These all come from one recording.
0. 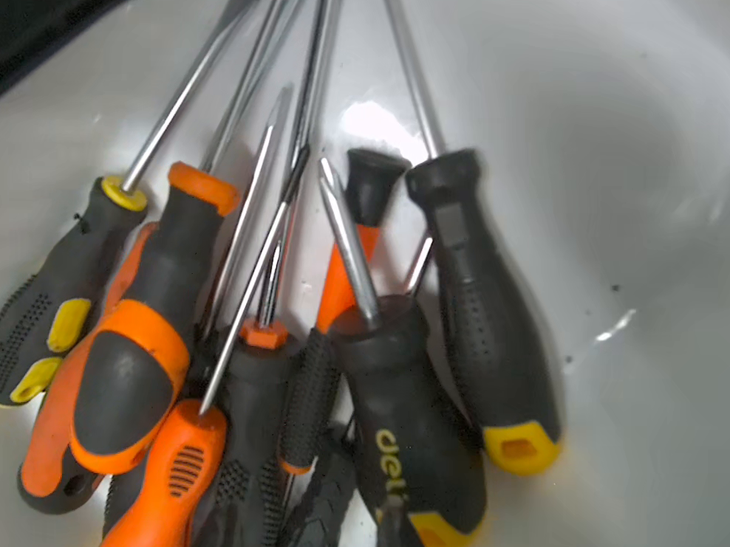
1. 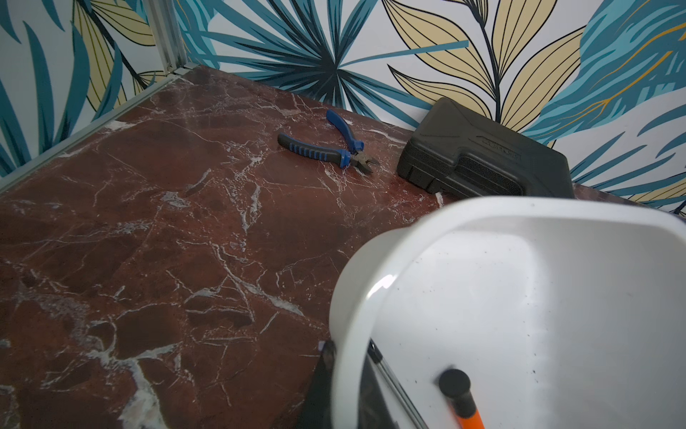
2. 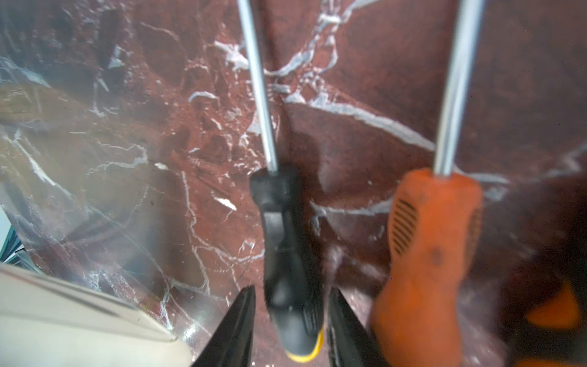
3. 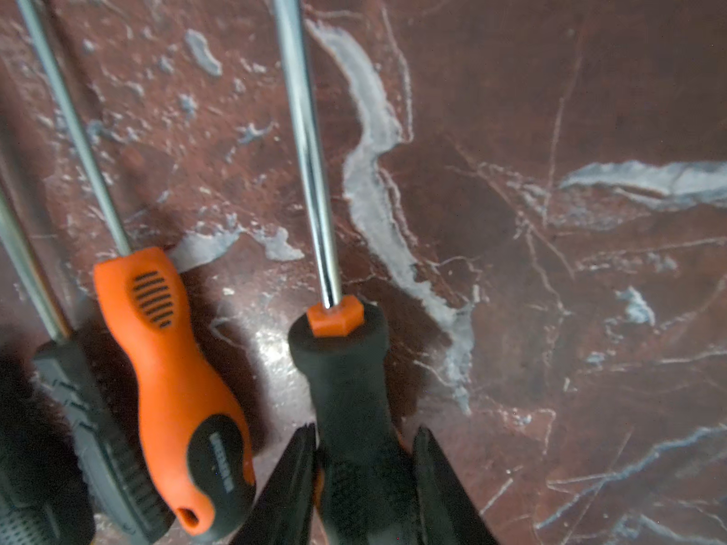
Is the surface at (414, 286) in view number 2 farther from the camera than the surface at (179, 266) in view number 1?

No

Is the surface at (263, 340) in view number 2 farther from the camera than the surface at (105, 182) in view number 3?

Yes

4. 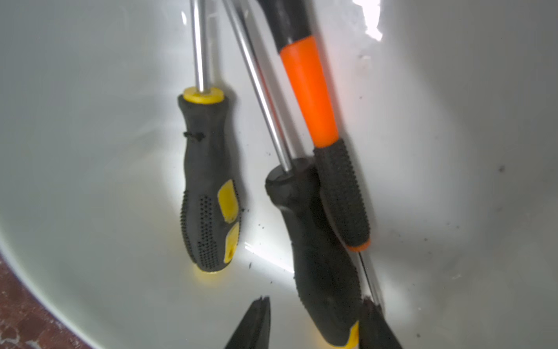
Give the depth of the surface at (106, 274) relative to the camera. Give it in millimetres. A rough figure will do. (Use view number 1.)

208 millimetres

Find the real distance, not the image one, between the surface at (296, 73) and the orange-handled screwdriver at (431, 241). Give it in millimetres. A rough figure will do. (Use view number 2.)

67 millimetres

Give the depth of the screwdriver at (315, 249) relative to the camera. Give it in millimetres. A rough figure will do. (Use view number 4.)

111 millimetres

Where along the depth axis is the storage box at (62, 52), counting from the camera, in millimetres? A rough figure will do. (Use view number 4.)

87 millimetres

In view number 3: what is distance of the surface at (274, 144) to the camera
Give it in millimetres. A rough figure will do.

79 millimetres

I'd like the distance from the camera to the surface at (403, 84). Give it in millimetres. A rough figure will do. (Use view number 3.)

74 millimetres

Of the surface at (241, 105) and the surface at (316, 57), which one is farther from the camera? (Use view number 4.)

The surface at (241, 105)

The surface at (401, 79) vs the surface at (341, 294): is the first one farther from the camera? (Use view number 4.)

No

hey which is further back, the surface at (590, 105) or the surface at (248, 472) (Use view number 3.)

The surface at (248, 472)

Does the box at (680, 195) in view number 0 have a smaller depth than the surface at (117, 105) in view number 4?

No

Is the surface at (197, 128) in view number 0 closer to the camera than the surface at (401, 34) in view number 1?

Yes

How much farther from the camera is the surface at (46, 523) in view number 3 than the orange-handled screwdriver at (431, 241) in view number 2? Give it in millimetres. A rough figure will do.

44 millimetres

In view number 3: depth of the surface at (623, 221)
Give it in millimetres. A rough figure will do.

84 millimetres

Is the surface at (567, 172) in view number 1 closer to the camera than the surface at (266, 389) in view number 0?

No

